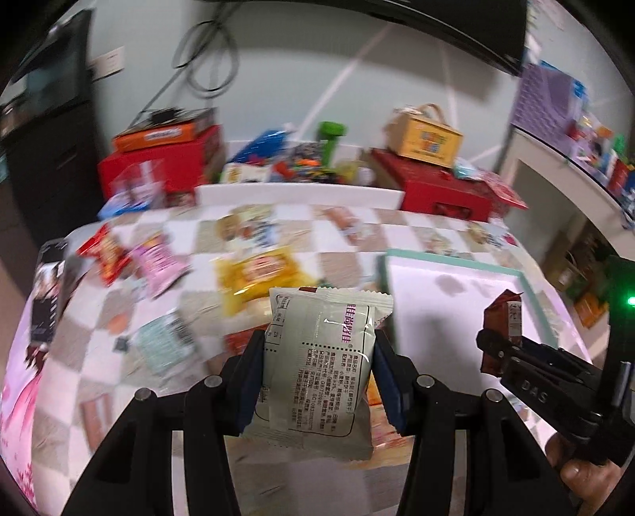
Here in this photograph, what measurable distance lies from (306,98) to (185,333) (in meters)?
0.65

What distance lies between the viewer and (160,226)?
334 millimetres

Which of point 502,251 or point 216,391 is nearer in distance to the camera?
point 216,391

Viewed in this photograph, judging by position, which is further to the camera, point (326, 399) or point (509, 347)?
point (509, 347)

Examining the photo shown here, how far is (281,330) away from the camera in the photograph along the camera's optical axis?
0.11 m

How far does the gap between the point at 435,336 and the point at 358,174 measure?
396mm

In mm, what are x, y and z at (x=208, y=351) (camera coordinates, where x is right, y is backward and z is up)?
(-113, -228, -81)

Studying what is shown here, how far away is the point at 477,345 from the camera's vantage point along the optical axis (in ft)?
0.56

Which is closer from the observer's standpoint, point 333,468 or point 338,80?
point 333,468

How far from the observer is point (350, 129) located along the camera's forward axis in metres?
0.63

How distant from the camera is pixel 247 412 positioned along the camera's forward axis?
0.07m

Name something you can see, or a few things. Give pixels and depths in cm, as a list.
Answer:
- red bag (107, 254): 24.8 cm
- checked beige-and-white tablecloth (349, 246): 37.0 cm
- yellow crinkled bag (262, 278): 25.7 cm
- pink bag (159, 266): 25.5 cm

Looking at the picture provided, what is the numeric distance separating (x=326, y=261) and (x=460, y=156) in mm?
759

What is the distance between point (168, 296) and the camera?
10.45 inches

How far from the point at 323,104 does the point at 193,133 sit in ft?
1.21

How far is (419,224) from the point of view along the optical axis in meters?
0.44

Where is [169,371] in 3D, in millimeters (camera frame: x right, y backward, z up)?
(-137, -185, -91)

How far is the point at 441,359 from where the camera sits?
24.8 cm
